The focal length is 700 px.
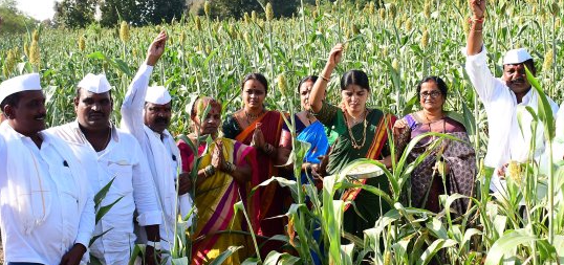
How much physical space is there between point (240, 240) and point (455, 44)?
2.51 m

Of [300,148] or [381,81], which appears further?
[381,81]

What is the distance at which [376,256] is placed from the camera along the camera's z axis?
1949mm

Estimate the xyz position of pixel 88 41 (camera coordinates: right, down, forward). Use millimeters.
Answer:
(-2255, -1065, 8327)

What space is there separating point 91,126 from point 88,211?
38cm

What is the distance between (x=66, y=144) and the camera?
256 centimetres

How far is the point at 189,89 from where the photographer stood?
5.00 meters

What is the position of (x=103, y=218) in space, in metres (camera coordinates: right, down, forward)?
(-0.69, 0.33, 2.73)

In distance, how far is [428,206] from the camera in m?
3.25

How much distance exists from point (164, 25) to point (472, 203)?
20.5ft

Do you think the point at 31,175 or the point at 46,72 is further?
the point at 46,72

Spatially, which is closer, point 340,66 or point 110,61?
point 110,61

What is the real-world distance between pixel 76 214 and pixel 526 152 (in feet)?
5.65

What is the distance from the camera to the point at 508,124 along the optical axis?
290 cm

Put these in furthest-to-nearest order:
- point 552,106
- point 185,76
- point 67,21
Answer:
point 67,21 > point 185,76 > point 552,106

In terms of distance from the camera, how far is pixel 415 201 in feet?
10.5

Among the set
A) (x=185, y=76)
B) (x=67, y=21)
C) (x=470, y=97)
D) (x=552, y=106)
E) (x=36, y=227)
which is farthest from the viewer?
(x=67, y=21)

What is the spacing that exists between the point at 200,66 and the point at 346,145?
227cm

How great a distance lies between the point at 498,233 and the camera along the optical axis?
7.15ft

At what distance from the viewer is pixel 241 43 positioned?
20.8 feet

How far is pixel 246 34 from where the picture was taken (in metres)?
6.12

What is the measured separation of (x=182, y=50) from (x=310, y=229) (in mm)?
3237

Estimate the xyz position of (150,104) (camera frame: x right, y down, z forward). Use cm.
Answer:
(-57, -12, 307)
